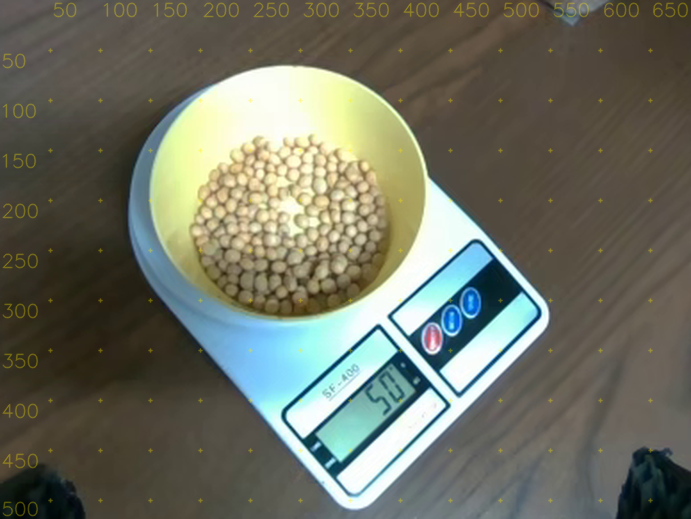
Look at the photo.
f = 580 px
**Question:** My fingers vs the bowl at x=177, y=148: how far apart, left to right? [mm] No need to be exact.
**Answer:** 77 millimetres left.

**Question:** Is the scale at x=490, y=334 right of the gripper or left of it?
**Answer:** Right.

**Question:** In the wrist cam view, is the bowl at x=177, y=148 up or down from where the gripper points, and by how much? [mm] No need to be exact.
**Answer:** 16 millimetres up.

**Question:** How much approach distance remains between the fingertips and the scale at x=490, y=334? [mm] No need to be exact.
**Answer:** 195 millimetres.

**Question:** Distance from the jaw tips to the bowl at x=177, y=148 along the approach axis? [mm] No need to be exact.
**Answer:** 188 millimetres.

